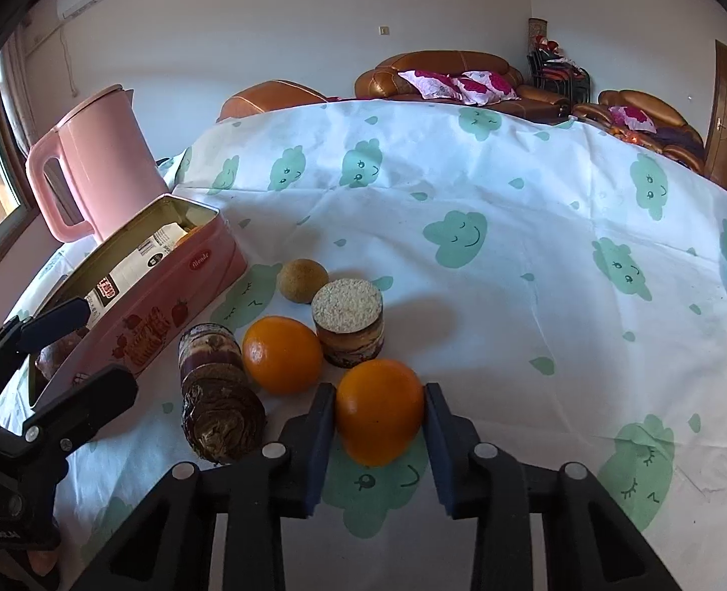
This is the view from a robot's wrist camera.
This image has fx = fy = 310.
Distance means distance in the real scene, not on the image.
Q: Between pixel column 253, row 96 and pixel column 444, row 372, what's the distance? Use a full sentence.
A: Pixel column 444, row 372 lies at a distance from pixel column 253, row 96 of about 1447 mm.
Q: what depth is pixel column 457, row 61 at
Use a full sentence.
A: In this image, the depth of pixel column 457, row 61 is roughly 2218 mm.
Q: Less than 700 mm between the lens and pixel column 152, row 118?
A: no
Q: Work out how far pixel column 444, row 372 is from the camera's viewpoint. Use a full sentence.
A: Looking through the camera, pixel column 444, row 372 is about 135 mm away.
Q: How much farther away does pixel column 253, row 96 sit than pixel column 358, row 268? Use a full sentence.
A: Pixel column 253, row 96 is farther from the camera than pixel column 358, row 268 by 909 mm.
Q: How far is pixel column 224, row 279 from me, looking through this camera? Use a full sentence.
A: Pixel column 224, row 279 appears at a camera distance of 204 mm.
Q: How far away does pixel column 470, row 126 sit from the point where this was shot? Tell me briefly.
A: Pixel column 470, row 126 is at a depth of 244 mm.
